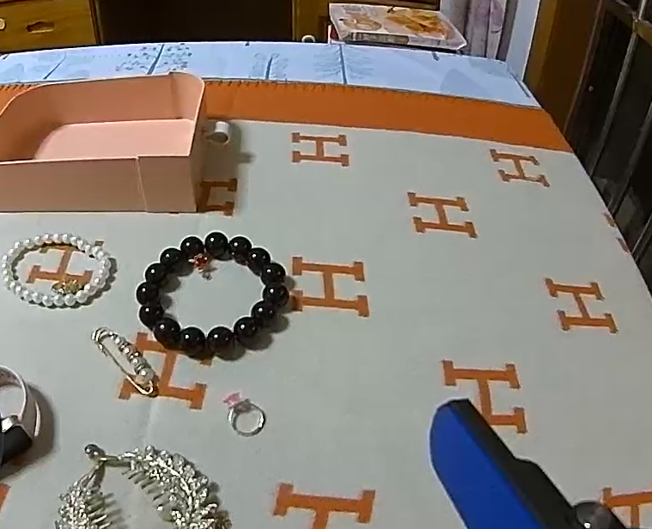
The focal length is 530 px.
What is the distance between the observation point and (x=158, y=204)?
13.82 inches

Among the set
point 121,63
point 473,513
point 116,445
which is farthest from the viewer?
point 121,63

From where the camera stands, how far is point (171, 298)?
0.305 m

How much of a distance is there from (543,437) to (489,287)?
4.22 inches

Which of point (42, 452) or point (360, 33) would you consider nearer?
point (42, 452)

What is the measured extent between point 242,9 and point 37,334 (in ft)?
3.880

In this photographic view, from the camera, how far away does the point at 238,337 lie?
282mm

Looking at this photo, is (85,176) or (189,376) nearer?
(189,376)

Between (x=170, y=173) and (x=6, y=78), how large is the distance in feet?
1.175

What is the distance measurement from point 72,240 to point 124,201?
0.153 feet

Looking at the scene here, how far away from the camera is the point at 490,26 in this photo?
1.098 m

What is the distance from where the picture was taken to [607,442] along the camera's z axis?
0.258 metres

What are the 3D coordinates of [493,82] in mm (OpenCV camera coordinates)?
(197, -201, 551)

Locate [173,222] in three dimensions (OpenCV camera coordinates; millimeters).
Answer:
(-104, -29, 350)

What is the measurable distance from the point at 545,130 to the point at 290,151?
10.31 inches

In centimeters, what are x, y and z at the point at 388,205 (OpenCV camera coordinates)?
(4.6, -4.2, 38.1)

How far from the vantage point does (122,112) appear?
42.9 centimetres

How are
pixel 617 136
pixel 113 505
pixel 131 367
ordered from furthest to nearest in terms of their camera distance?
pixel 617 136, pixel 131 367, pixel 113 505

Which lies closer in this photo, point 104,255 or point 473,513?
point 473,513

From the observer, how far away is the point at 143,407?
0.252m

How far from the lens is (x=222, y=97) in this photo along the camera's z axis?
0.476 m

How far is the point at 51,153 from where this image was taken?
40.0cm

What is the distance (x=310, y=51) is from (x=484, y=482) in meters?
0.558
